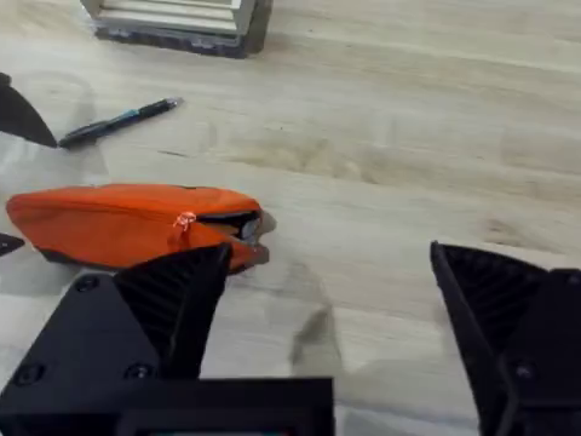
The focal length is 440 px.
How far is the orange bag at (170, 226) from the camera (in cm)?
40.5
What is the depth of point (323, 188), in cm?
48.3
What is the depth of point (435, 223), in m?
0.468
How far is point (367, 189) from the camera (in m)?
0.481
